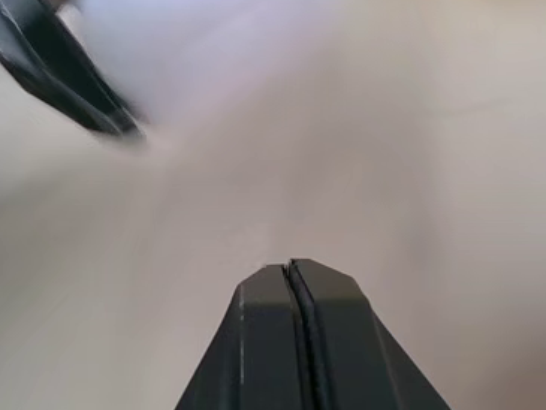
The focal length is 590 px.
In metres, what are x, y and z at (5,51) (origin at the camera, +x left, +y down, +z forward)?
(0.058, -0.033, 0.128)

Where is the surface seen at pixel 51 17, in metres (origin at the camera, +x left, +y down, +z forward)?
(0.047, -0.040, 0.128)

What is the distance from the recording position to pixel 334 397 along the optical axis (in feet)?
0.203

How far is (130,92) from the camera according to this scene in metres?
0.116

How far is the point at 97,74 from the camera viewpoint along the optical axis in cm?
11.9

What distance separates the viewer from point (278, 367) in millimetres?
64

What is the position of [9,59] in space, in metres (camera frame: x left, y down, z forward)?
(0.057, -0.031, 0.128)

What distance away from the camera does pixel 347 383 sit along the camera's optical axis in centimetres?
6.3

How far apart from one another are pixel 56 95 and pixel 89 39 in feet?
0.051

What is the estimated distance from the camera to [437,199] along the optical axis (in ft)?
0.660

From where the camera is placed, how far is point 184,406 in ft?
0.225

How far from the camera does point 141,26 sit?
4.36 inches

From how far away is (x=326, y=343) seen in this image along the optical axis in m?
0.067
